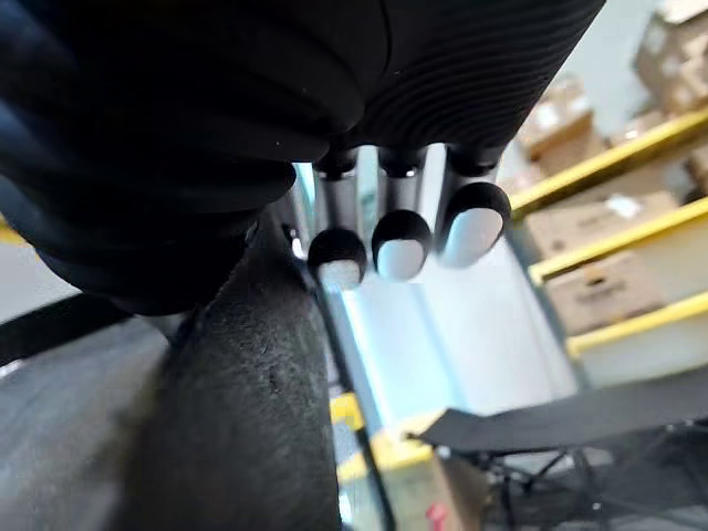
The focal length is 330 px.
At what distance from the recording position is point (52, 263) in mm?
64

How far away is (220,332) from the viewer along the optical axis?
0.273 feet

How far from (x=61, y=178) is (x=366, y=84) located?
0.172 ft

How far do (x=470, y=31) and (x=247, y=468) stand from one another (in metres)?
0.096

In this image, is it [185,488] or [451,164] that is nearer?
[185,488]

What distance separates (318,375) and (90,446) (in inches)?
2.20

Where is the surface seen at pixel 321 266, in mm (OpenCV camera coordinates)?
(-9, -5, 123)

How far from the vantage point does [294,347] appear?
0.097 metres

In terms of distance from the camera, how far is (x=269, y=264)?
0.103m

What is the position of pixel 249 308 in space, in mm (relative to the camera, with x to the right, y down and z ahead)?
(-25, 7, 87)

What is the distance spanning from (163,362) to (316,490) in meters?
0.049

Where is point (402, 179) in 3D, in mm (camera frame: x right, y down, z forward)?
(20, -35, 117)

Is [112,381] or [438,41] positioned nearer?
[438,41]

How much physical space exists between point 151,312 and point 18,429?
5.3 centimetres

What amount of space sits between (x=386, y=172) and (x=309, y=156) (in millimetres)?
55

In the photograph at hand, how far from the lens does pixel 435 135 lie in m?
0.087

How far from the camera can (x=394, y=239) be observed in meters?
0.123

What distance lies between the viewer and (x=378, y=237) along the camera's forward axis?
126 mm

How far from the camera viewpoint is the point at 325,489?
0.286ft

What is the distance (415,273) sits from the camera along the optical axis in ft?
0.447

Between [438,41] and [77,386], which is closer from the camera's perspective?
[438,41]
